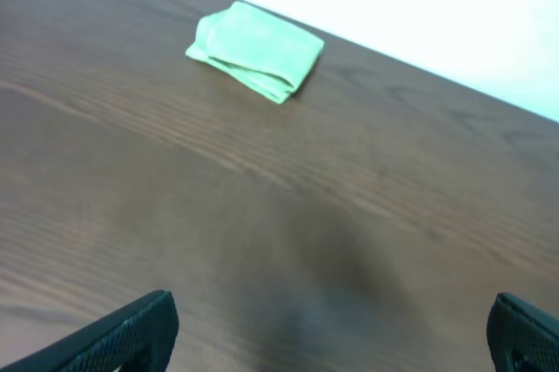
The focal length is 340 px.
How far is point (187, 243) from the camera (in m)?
0.314
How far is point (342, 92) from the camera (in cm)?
50.4
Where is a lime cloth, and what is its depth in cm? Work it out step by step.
Location: (249, 43)
Endpoints: (201, 19), (306, 75)
Size in the image = sqrt((306 - 201)^2 + (75 - 19)^2) = 119 px
Physical size: about 16.3 cm
Distance from the camera = focal length * physical size / size in the image = 340 * 16.3 / 119 = 46.6 cm
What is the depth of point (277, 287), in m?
0.312
